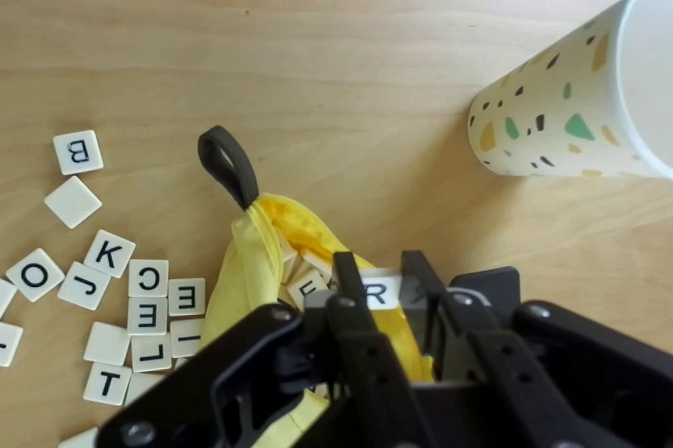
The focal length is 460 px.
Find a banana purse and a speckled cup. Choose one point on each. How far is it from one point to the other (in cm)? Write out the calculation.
Banana purse: pixel (243, 267), depth ≈ 20.5 cm
Speckled cup: pixel (563, 112), depth ≈ 20.2 cm
Difference in the image plane ≈ 15.7 cm
Depth difference = 20.5 - 20.2 = 0.3 cm
Straight-line distance = √(difference in the image plane² + depth difference²) = √(15.7² + 0.3²) = 15.7 cm
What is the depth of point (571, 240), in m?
0.305
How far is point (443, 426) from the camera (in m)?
0.083
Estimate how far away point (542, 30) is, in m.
0.295
